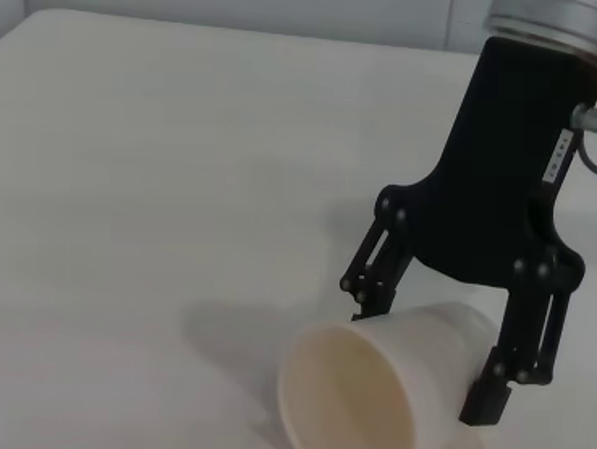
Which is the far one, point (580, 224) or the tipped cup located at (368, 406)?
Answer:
point (580, 224)
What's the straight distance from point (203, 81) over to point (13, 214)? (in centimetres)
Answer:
25.6 cm
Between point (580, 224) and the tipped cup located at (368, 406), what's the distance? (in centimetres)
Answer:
27.4 cm
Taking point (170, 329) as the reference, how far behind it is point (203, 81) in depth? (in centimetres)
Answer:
29.7 cm
